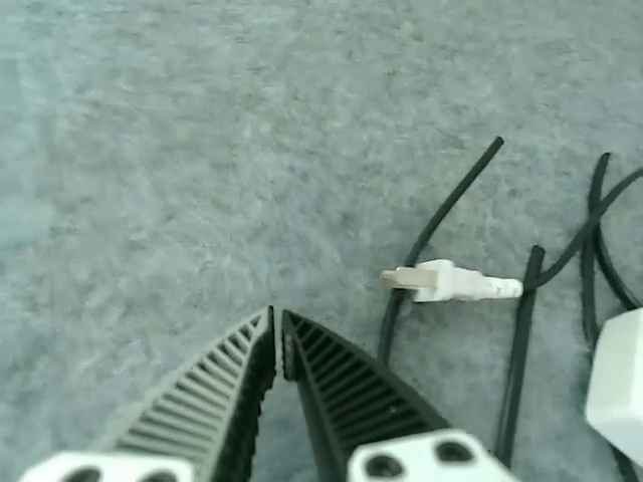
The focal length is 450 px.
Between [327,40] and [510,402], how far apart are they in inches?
7.47

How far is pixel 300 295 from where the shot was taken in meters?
0.173

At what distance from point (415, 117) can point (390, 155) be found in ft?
0.093

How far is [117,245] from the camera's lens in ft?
0.554

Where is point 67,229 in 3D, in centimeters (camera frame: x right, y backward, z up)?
(-9.3, -16.8, 0.5)

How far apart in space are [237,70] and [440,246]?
0.126 metres

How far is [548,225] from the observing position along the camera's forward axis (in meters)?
0.208

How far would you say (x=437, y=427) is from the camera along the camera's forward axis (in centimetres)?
8.2

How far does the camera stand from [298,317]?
0.413ft

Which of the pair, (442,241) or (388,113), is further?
(388,113)

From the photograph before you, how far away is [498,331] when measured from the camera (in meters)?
0.180

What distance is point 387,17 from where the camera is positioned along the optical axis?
25.3 centimetres

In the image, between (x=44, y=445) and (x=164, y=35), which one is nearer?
(x=44, y=445)

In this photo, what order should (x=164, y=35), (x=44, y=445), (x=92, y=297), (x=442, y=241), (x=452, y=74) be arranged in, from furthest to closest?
1. (x=452, y=74)
2. (x=164, y=35)
3. (x=442, y=241)
4. (x=92, y=297)
5. (x=44, y=445)

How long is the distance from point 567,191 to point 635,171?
0.037 m

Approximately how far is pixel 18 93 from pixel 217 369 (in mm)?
166

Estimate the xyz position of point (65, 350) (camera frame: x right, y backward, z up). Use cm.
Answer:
(-8.4, -15.0, -3.6)

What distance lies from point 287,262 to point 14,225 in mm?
101

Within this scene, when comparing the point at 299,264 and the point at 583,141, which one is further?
the point at 583,141

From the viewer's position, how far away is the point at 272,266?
17.6cm

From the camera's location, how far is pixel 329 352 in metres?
0.109

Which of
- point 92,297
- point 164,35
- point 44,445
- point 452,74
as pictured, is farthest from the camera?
point 452,74

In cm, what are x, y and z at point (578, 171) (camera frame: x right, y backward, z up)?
(12.8, -22.6, 3.5)
